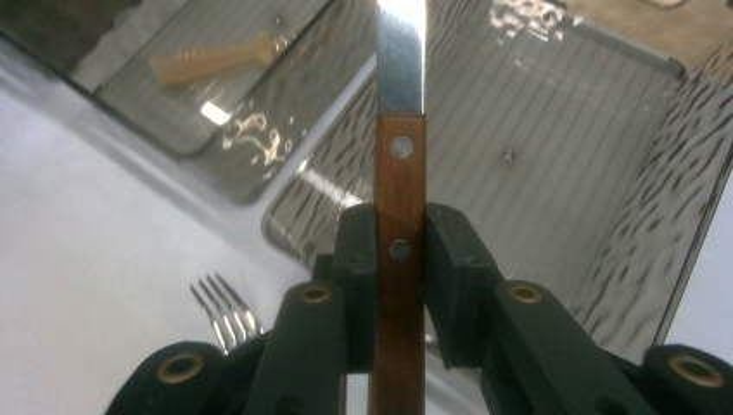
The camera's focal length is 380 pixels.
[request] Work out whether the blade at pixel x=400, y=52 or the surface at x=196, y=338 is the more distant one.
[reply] The surface at x=196, y=338 is the farther one.
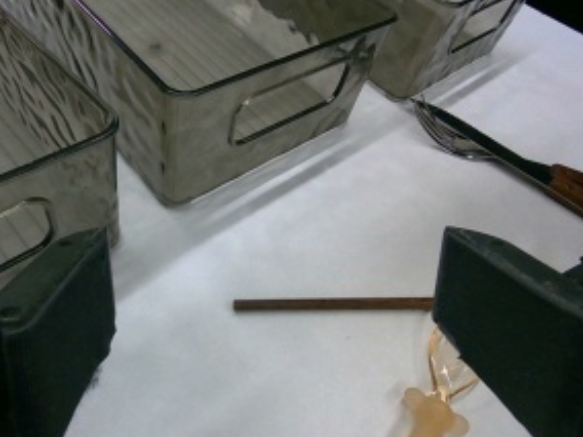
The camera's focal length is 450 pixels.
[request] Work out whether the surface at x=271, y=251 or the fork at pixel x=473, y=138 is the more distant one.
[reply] The fork at pixel x=473, y=138 is the farther one.
